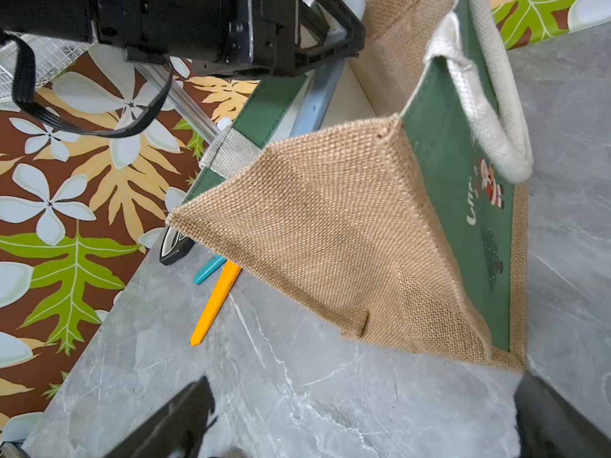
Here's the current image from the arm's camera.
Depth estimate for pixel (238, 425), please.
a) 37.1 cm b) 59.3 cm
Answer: a
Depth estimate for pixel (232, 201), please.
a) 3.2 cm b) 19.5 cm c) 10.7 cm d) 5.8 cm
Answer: b
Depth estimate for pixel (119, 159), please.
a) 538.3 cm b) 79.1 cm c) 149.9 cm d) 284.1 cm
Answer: b
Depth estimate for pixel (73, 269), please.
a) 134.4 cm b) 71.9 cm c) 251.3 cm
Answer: b
